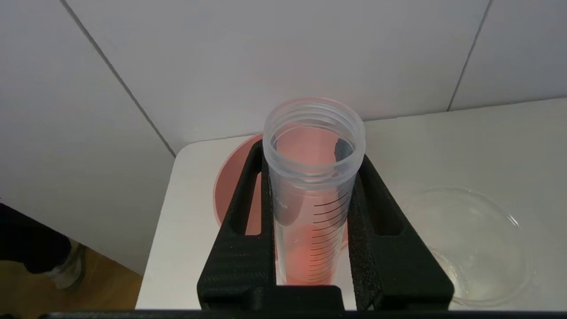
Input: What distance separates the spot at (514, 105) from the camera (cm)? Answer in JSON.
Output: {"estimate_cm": 36.9}
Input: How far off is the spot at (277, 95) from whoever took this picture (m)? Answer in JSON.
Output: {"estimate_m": 0.358}
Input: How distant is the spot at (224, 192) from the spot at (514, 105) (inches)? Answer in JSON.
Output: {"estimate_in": 15.1}
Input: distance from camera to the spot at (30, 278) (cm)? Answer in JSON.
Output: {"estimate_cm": 119.4}
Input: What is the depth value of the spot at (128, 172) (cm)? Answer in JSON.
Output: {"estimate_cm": 47.9}
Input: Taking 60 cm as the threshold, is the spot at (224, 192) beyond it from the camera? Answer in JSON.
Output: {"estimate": false}
